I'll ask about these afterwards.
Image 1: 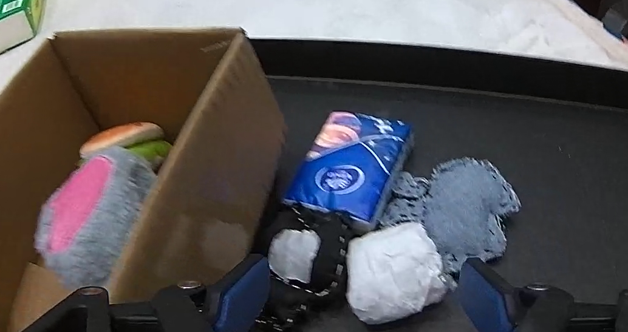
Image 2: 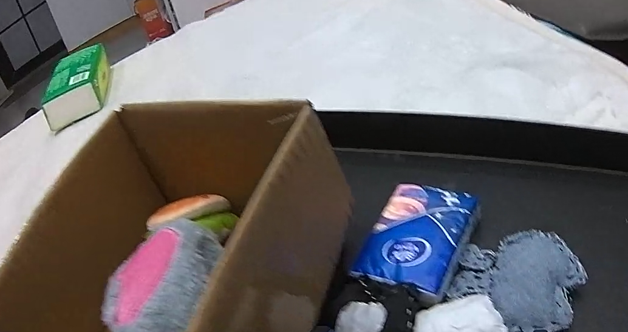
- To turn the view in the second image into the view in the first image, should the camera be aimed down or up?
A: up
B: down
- B: down
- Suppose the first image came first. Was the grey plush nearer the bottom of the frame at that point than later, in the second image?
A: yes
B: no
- B: no
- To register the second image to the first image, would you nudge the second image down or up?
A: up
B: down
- A: up
